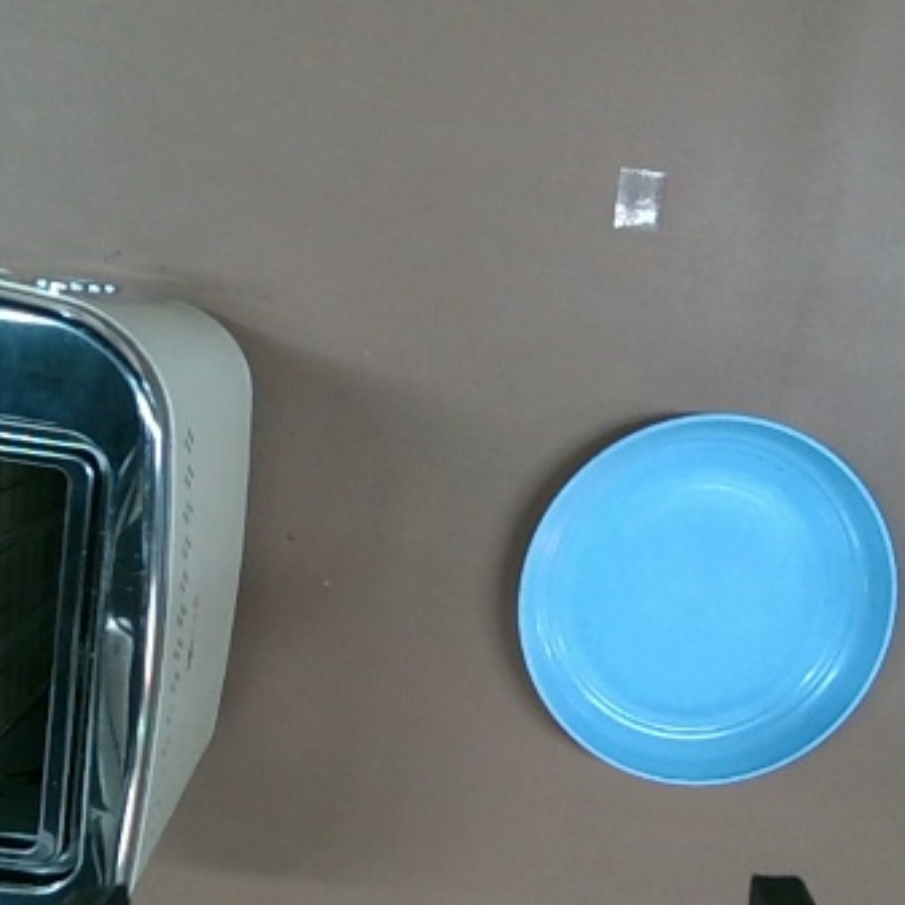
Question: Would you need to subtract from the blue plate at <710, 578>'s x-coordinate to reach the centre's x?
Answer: Yes

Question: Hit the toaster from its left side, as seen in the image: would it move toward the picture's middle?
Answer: Yes

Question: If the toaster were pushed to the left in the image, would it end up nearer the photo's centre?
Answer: No

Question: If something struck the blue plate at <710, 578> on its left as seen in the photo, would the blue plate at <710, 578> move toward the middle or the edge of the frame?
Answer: The edge

